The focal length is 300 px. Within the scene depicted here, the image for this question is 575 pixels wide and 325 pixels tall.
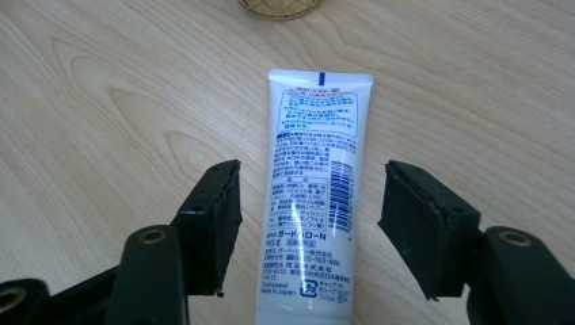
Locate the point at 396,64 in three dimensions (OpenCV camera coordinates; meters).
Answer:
(0.068, -0.061, 0.182)

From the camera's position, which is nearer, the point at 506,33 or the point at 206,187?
the point at 206,187

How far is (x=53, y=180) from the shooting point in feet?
0.579

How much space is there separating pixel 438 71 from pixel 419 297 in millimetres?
129

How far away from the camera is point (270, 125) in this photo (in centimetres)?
16.3

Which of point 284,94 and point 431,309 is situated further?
point 284,94

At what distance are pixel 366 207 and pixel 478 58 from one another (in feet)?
0.386

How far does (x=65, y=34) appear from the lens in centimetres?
21.5

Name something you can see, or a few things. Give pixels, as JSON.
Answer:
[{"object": "white toothpaste tube", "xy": [312, 195]}]

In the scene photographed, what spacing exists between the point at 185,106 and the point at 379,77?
0.122 meters

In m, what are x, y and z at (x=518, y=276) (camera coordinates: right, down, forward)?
(0.043, 0.021, 0.054)

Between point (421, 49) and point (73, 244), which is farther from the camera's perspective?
point (421, 49)

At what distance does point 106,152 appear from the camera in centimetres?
18.0

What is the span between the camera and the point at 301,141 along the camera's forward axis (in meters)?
0.147

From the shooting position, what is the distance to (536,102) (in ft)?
0.545

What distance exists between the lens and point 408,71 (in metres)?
0.180

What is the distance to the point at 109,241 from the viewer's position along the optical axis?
161mm

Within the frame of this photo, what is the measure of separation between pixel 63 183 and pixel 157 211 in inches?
2.56
